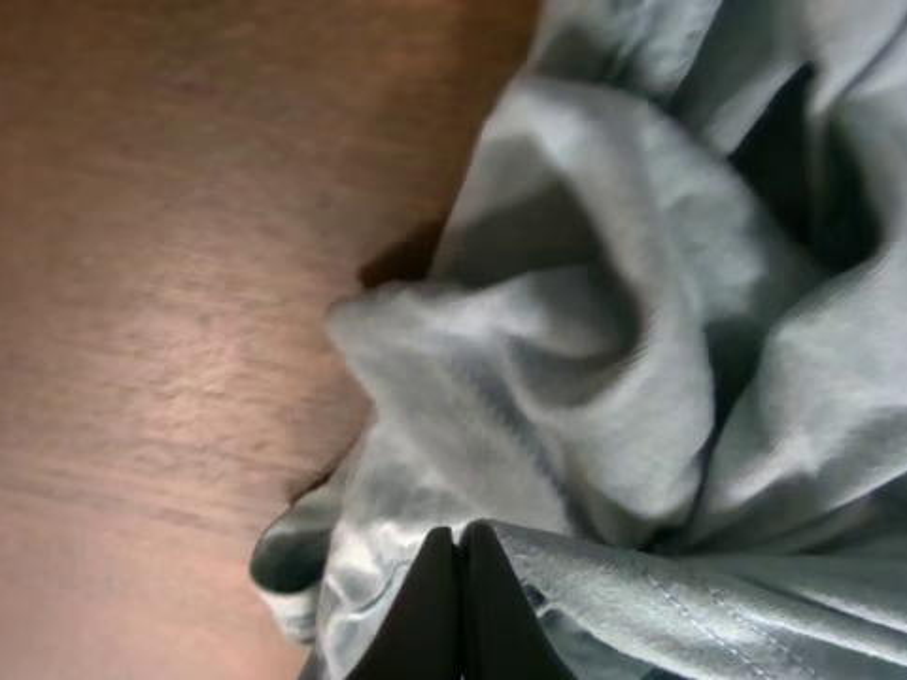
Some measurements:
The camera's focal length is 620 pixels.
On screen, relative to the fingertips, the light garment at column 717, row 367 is higher.
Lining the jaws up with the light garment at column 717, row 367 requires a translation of 4.2 centimetres right and 2.4 centimetres up.
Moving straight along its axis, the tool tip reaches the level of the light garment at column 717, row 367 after 1.8 centimetres.
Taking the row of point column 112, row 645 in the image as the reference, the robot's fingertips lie above it.
